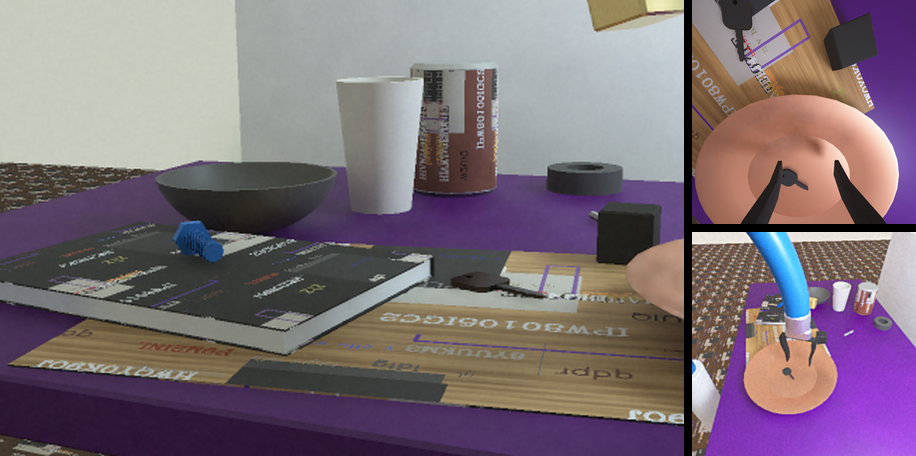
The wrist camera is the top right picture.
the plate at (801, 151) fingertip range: 2 cm
